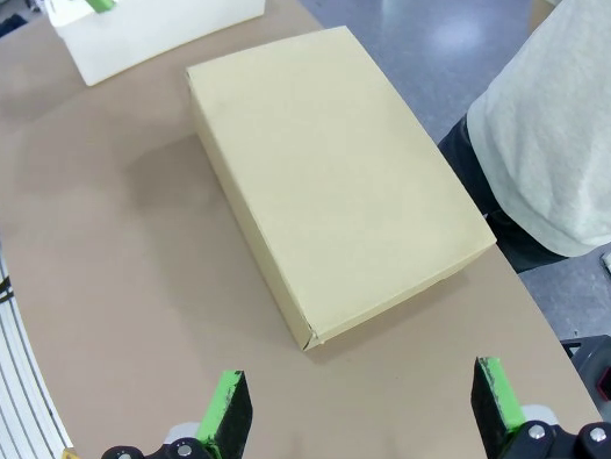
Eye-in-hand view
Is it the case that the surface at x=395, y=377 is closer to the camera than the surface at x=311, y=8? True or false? true
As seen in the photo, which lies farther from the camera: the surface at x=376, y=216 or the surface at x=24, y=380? the surface at x=24, y=380
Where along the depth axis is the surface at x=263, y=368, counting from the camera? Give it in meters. approximately 0.452m
